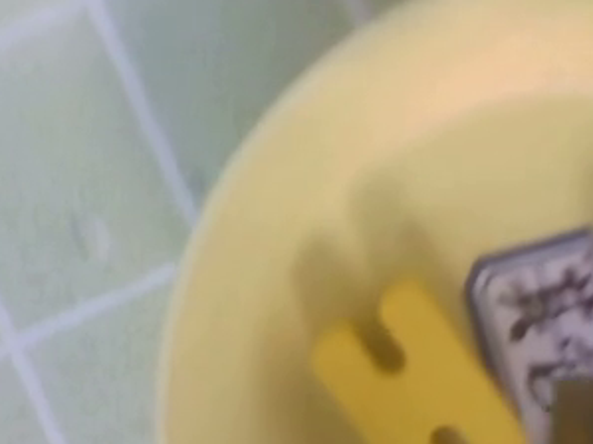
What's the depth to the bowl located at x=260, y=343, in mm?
207 millimeters
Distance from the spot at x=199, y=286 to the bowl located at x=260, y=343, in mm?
24 millimeters
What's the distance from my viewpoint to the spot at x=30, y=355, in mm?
224 millimeters
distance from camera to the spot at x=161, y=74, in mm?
215 millimeters
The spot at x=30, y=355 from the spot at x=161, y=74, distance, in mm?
59 millimeters
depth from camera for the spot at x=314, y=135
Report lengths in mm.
190 millimeters
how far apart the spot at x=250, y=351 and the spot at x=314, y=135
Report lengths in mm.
41 millimeters
